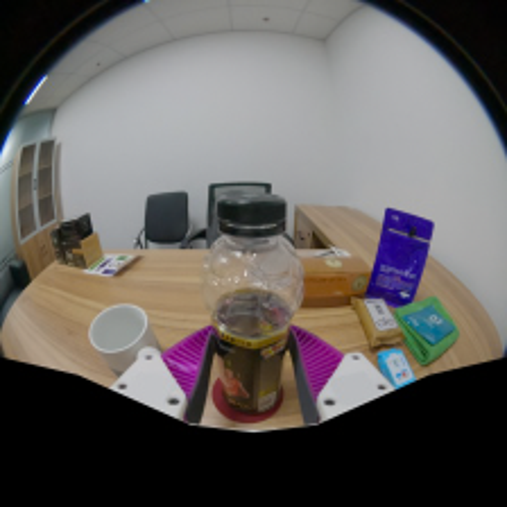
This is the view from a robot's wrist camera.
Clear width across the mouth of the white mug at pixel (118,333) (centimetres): 8.4
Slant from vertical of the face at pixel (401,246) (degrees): 10
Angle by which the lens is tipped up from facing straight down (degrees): 65
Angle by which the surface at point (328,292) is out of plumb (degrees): 4
